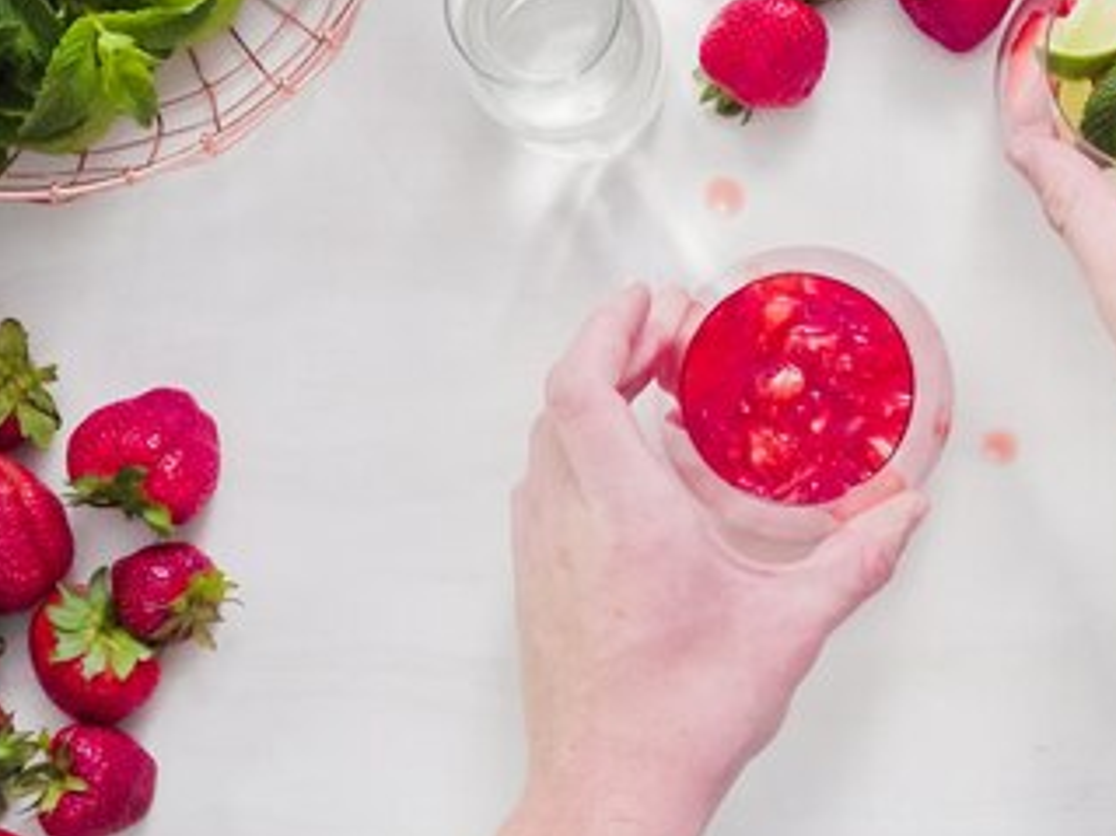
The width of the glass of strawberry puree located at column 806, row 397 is 8.9 cm.
